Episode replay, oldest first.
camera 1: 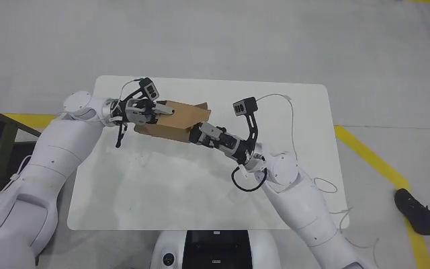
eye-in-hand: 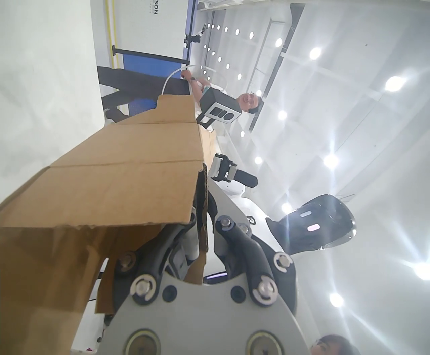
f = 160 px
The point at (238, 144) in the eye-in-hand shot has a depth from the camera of 5.9 m.
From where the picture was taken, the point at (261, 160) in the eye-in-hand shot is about 5.1 m away.
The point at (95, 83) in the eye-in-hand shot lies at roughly 0.5 m from the camera.
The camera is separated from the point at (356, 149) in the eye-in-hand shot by 3.3 m.
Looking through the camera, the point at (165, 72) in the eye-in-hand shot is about 2.7 m away.
